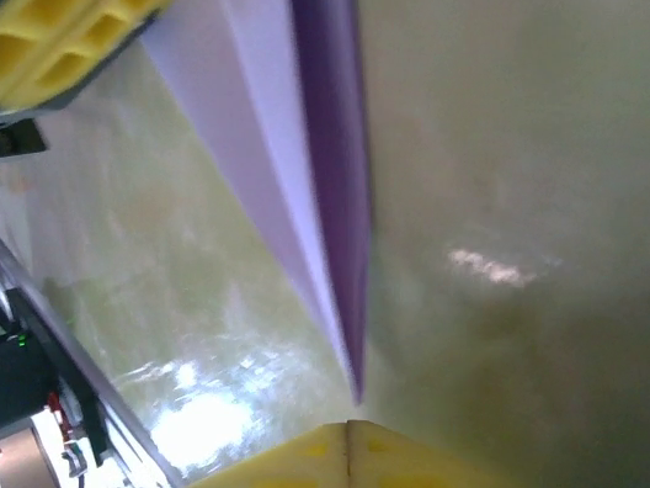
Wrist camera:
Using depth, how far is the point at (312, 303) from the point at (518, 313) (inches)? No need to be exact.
2 in.

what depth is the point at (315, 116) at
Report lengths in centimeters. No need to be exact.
8 cm.

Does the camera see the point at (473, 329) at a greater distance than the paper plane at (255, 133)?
No.

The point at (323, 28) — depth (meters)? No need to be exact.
0.08 m.

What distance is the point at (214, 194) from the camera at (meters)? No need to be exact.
0.12 m.

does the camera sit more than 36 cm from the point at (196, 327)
No.

